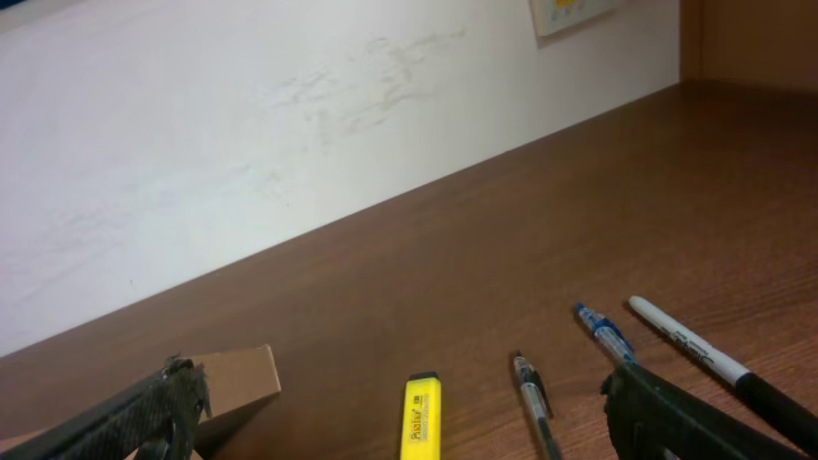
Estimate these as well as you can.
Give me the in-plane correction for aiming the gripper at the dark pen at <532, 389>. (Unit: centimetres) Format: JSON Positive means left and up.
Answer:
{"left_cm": -8.2, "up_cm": -13.7}
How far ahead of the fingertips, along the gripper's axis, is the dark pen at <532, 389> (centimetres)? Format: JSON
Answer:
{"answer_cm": 13.1}
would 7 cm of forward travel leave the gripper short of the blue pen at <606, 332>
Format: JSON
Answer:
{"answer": true}
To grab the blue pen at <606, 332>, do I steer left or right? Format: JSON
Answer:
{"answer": "right"}
